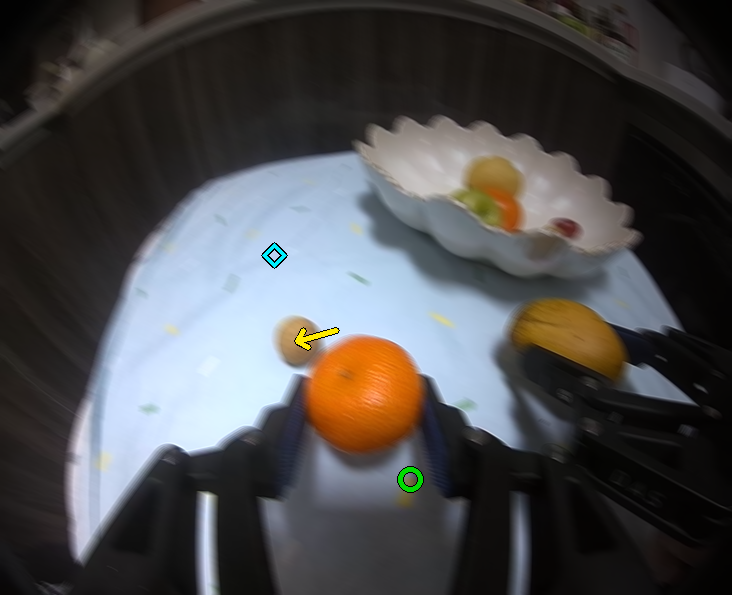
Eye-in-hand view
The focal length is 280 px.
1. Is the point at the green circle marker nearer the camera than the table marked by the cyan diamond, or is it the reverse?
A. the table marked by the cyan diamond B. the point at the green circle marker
B
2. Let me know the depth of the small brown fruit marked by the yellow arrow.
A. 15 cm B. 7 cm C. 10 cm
A
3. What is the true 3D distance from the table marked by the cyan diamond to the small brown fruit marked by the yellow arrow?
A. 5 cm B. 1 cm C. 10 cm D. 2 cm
C
